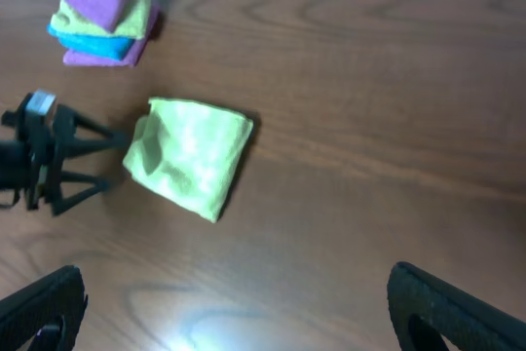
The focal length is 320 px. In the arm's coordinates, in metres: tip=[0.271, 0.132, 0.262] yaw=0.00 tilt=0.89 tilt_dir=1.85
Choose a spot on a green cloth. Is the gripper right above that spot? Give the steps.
Green cloth: pixel (192, 135)
Spot straight below the gripper: (312, 306)
Offset right in the picture ≈ -0.129 m
Offset up in the picture ≈ 0.204 m
Picture right, in the arm's axes = (cos(yaw), sin(yaw)) = (cos(0.00), sin(0.00)) = (1.000, 0.000)
Picture up, in the arm's axes = (-sin(yaw), cos(yaw)) = (0.000, 1.000)
Move = offset right * picture right + offset up * picture up = -0.129 * (1.000, 0.000) + 0.204 * (0.000, 1.000) = (-0.129, 0.204) m
New position = tip + move = (0.271, 0.132) + (-0.129, 0.204) = (0.142, 0.336) m
Distance to move = sqrt((-0.129)^2 + 0.204^2) = 0.241 m
Lined up (within 0.02 m)? 0.241 >= 0.02, so no
